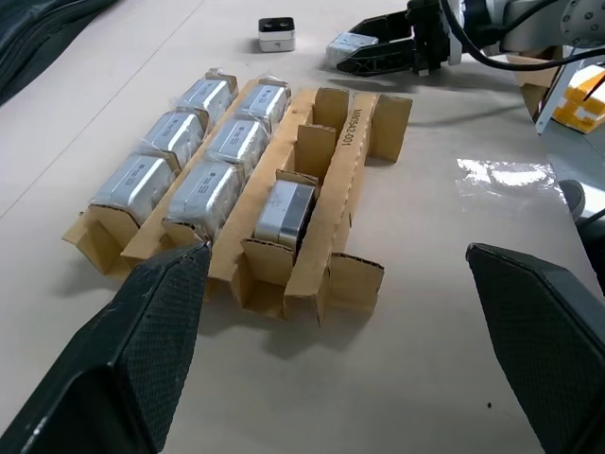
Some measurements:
The z-distance from the camera to point (502, 312) is 0.085 m.
The segment joining point (124, 60) and point (370, 302) has a length of 0.393 m.
Comparing point (217, 242) with point (521, 200), the object at greater depth is point (521, 200).
The camera depth at point (370, 302) is 0.197 m.
The camera sees point (261, 315) at a depth of 0.201 m.
The photo places point (124, 60) at a depth of 0.411 m.
The estimated distance from point (502, 312) to point (261, 315) is 0.137 m.
In this image, the depth of point (262, 200) is roughly 0.210 m.
